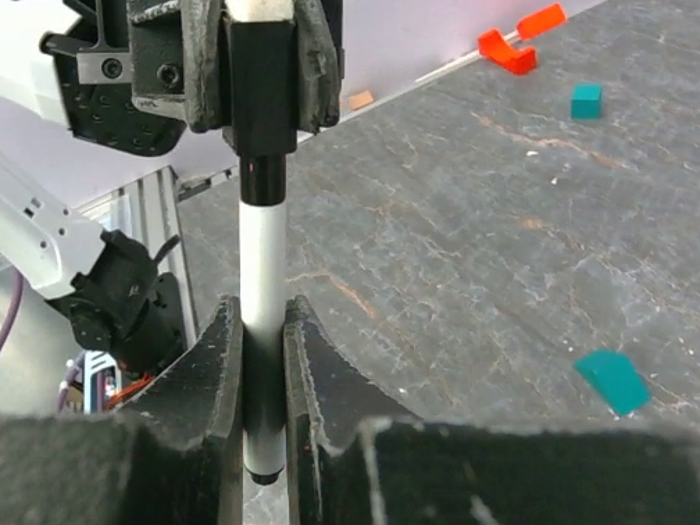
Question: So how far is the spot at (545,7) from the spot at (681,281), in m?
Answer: The distance is about 0.486m.

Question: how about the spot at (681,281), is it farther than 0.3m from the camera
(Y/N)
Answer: Y.

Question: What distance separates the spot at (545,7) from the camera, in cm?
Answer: Its depth is about 82.7cm.

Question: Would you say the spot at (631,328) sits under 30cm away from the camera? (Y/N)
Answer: N.

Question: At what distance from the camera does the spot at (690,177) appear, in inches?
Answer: 21.9in from the camera.

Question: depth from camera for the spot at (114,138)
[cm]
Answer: The camera is 29.2cm from the spot at (114,138).

